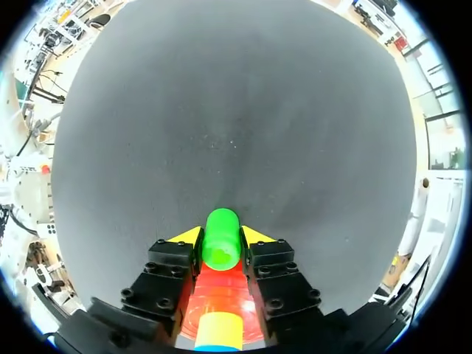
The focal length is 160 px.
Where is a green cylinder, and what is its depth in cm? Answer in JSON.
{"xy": [221, 247], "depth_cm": 8.6}
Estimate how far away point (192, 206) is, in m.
0.14
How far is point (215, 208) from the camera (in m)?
0.14
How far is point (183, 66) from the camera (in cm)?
13.4
